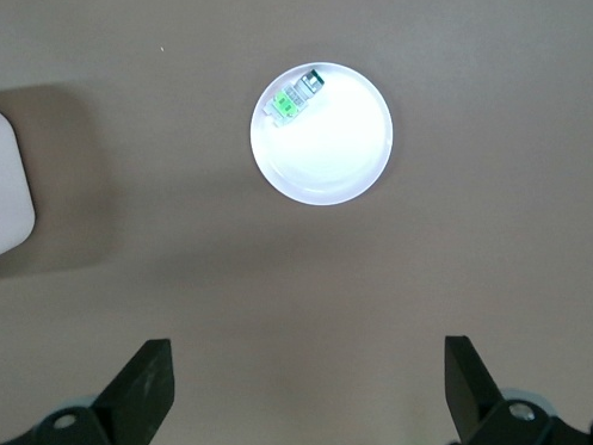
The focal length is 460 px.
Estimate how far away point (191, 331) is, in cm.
66.6
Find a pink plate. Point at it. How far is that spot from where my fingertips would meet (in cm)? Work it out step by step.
Where the fingertips would meet: at (309, 346), depth ≈ 16.4 cm
Pink plate: at (354, 159), depth ≈ 61.7 cm
Forward = object depth - fingertip depth = 61.7 - 16.4 = 45.3 cm
Right of the fingertips ≈ 3.1 cm
Down from the fingertips ≈ -8.5 cm
Straight-line distance = sqrt(forward^2 + right^2 + down^2) = sqrt(45.3^2 + 3.1^2 + (-8.5)^2) = 46.2 cm
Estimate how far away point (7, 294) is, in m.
0.665
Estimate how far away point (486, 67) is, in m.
0.598
